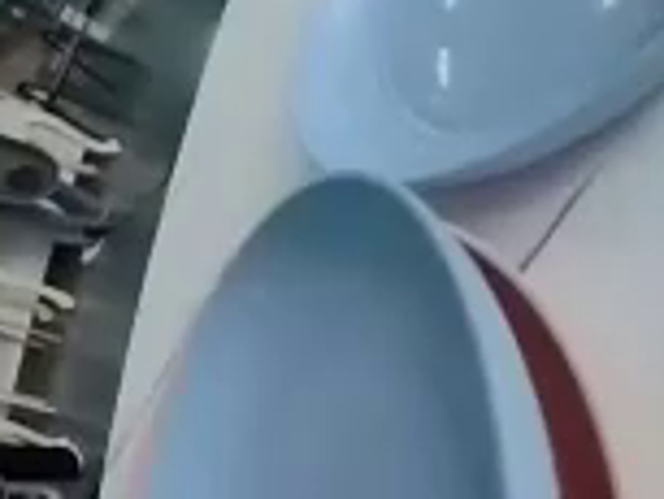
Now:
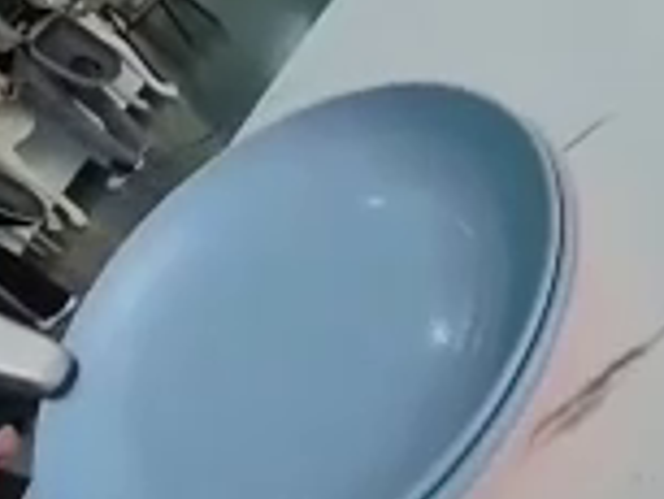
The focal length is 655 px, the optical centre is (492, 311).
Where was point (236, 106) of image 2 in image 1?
[173, 133]
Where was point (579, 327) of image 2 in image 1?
out of view
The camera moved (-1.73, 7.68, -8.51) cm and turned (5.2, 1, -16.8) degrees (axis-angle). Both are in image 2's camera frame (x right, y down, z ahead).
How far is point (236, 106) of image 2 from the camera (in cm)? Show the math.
In image 1: (173, 133)
Lens distortion: too large to triangulate
Depth by eye: about 296.5 cm
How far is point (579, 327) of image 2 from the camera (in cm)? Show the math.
In image 1: out of view, so can't triangulate
Depth by eye: about 23.9 cm
